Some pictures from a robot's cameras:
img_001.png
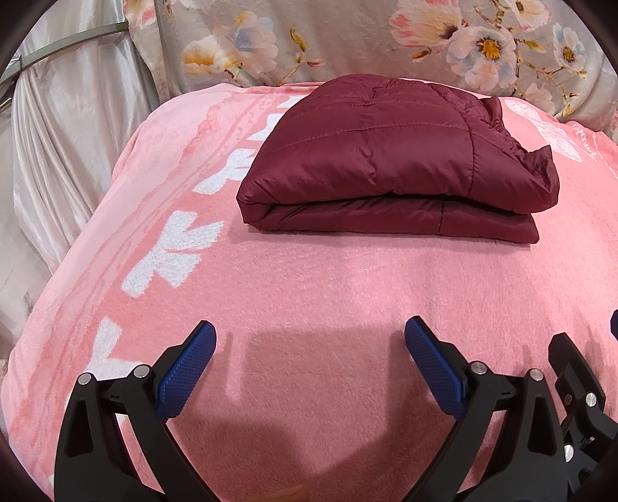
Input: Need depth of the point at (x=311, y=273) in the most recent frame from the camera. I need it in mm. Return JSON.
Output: {"answer_mm": 160}
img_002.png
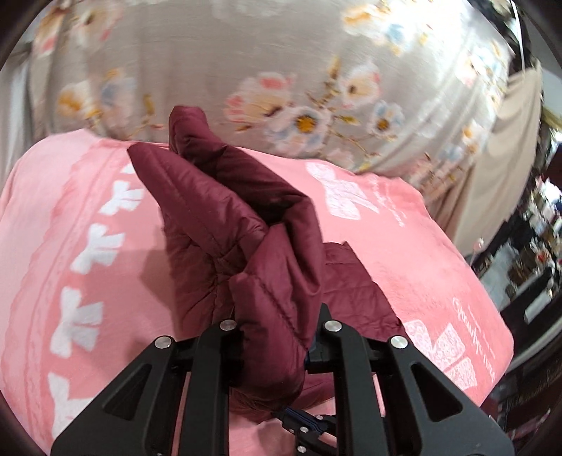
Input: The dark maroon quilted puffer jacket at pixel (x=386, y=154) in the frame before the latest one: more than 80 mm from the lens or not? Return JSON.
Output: {"answer": true}
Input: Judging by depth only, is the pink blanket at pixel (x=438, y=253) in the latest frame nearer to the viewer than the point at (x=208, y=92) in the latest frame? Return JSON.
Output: {"answer": false}
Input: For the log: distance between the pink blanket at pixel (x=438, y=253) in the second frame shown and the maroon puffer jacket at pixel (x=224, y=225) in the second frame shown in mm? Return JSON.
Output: {"answer_mm": 771}
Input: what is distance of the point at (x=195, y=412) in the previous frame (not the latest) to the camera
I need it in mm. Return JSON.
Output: {"answer_mm": 103}
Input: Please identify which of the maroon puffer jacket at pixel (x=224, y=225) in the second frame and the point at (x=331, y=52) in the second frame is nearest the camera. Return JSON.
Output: {"answer": "maroon puffer jacket at pixel (x=224, y=225) in the second frame"}
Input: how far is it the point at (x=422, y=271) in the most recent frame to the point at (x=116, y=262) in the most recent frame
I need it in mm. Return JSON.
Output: {"answer_mm": 705}
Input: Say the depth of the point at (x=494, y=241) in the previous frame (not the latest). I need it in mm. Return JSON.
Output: {"answer_mm": 141}
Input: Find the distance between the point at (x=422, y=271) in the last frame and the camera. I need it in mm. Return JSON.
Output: {"answer_mm": 497}
